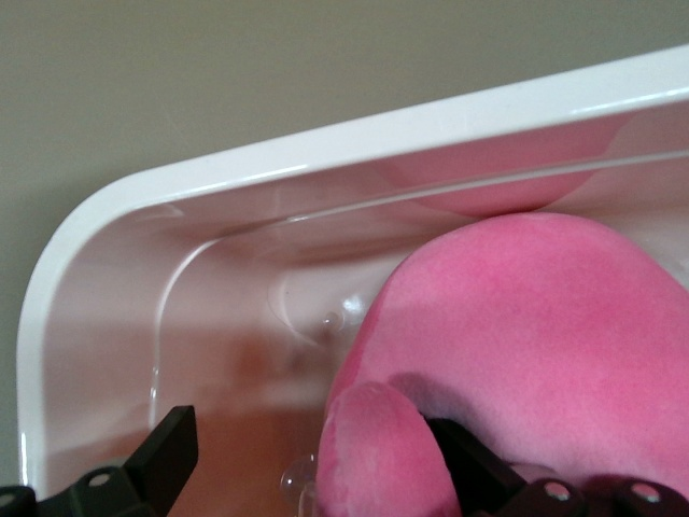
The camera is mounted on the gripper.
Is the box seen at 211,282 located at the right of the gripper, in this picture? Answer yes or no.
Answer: no
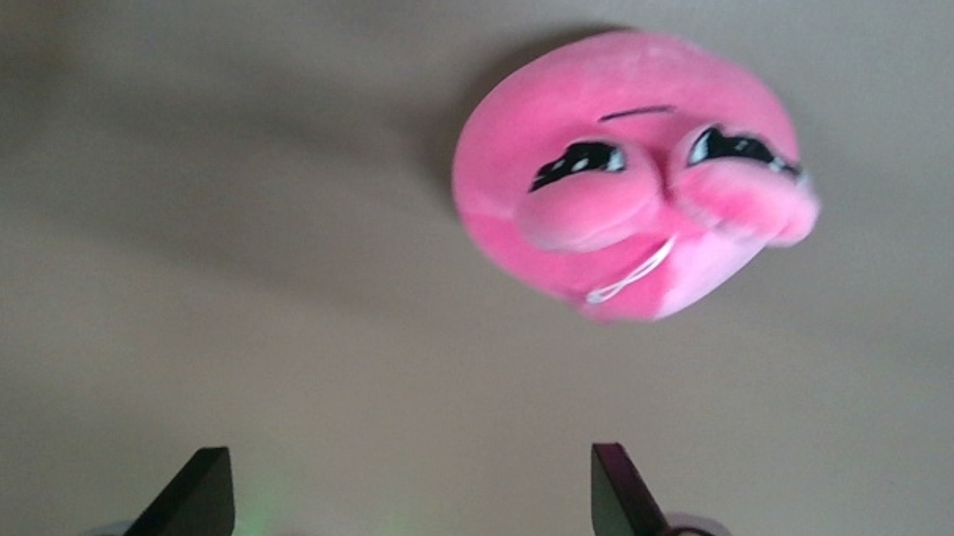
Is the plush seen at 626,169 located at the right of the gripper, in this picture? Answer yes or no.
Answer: yes
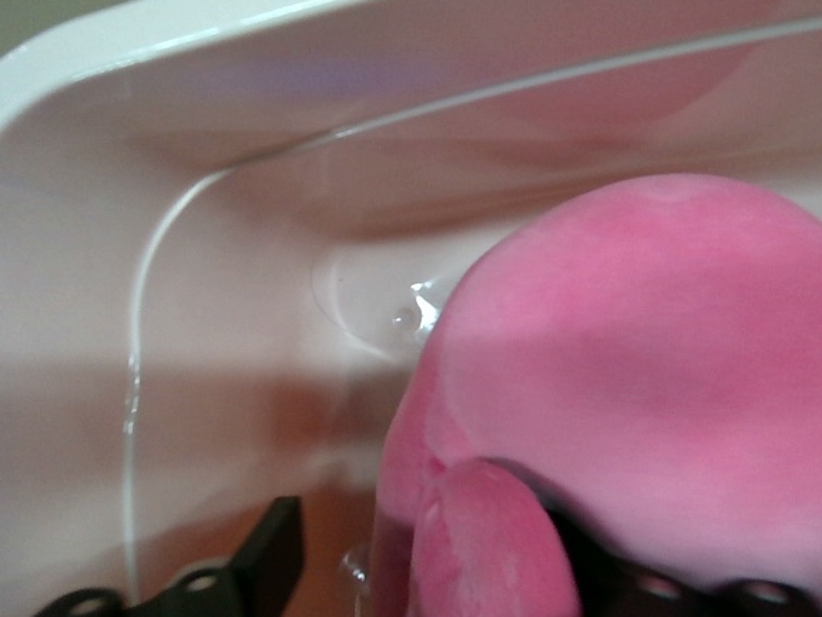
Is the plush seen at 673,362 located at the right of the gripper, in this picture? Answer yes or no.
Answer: yes
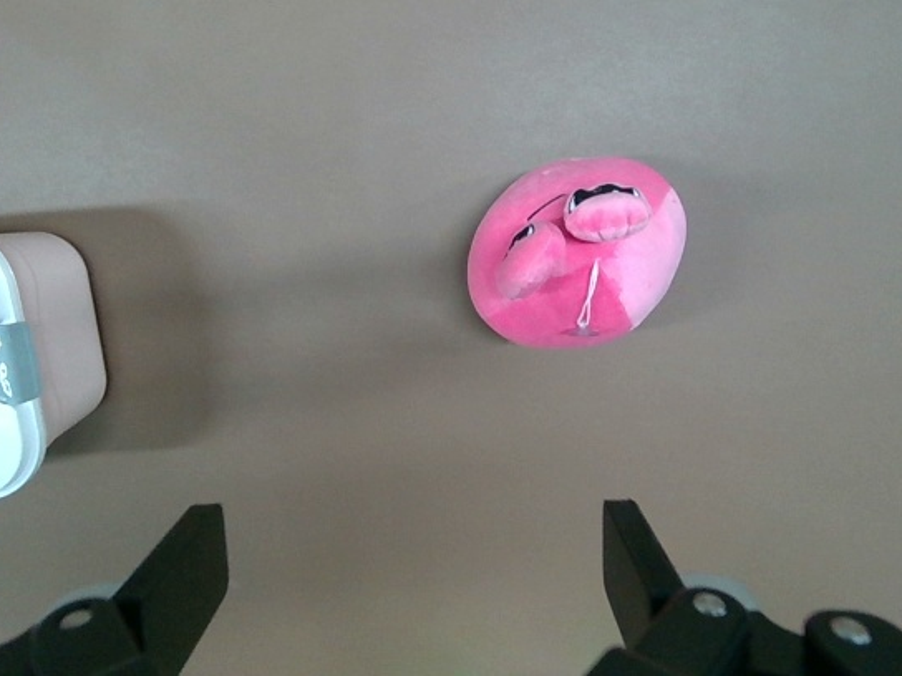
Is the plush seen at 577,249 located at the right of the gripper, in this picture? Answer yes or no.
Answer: yes
